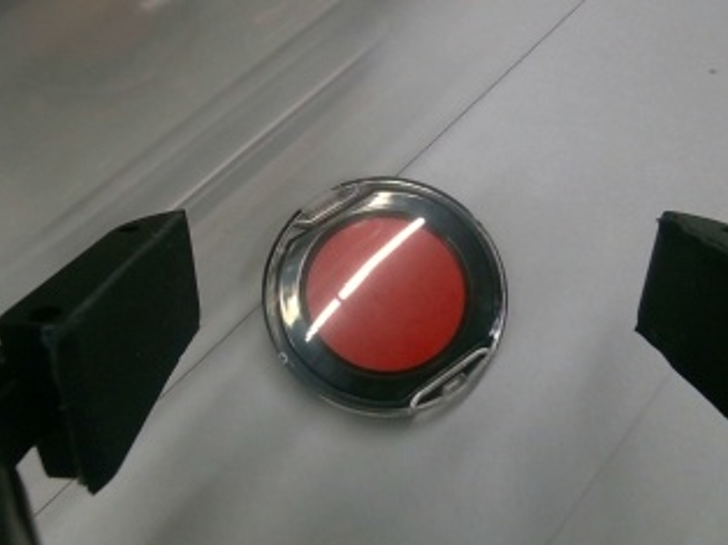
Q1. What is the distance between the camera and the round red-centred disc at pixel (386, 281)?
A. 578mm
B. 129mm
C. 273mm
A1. B

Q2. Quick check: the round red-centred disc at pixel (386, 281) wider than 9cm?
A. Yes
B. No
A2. B

